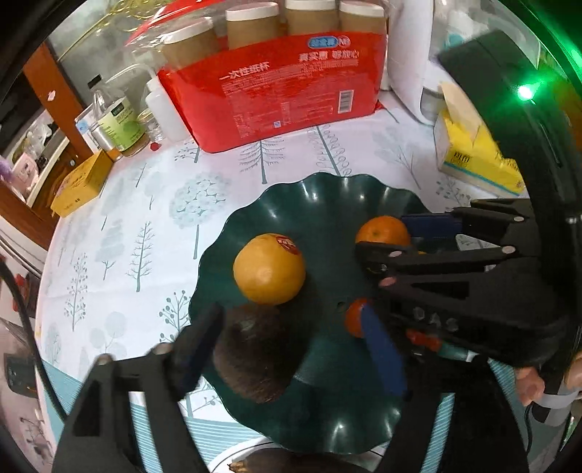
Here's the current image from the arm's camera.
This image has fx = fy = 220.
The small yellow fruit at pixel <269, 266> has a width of 5.1 centimetres.
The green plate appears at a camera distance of 13.8 centimetres.
